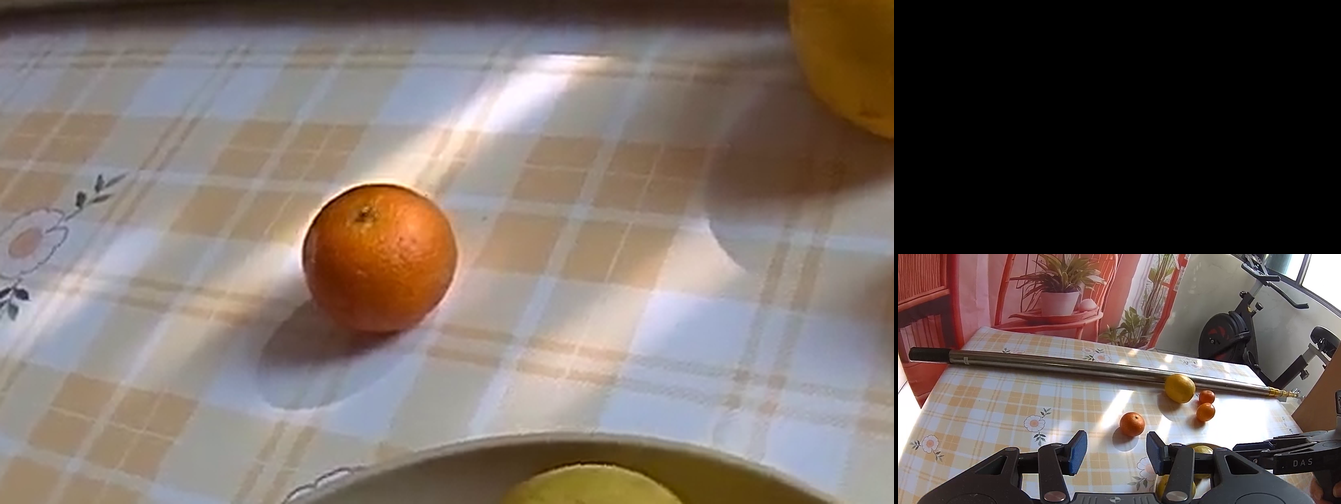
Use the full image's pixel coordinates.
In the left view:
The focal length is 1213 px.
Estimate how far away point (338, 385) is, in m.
0.302
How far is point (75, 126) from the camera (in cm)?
42.9
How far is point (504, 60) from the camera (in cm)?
36.0
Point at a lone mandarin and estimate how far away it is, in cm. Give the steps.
Location: (379, 258)
Edge pixels: (323, 314), (432, 204)
Span in the image = √((432 − 323)² + (314 − 204)²) = 155 px
Real span ≈ 3.8 cm
Depth = focal length × real span ÷ span in the image = 1213 × 3.8 ÷ 155 = 29.7 cm
